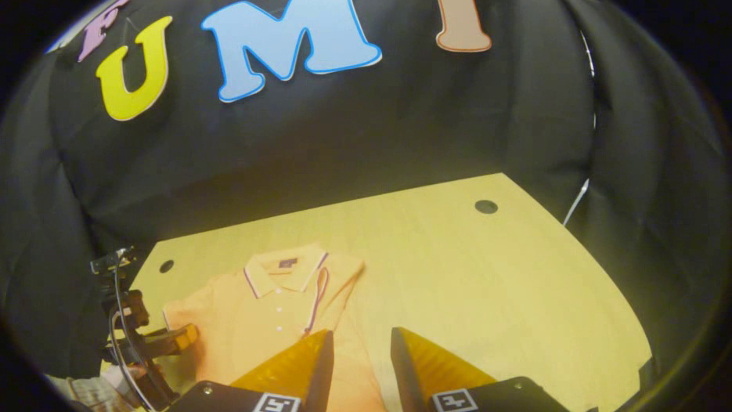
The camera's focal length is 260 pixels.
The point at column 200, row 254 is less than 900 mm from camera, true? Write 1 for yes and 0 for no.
1
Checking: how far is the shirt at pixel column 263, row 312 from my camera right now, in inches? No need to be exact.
I'd estimate 15 in.
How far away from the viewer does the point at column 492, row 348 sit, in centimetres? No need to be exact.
Roughly 26 cm from the viewpoint.
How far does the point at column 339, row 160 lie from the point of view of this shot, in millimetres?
Around 616 mm.
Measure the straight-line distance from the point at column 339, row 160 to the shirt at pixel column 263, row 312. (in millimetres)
Roughly 428 mm.
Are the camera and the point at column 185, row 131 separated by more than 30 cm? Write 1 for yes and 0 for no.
1
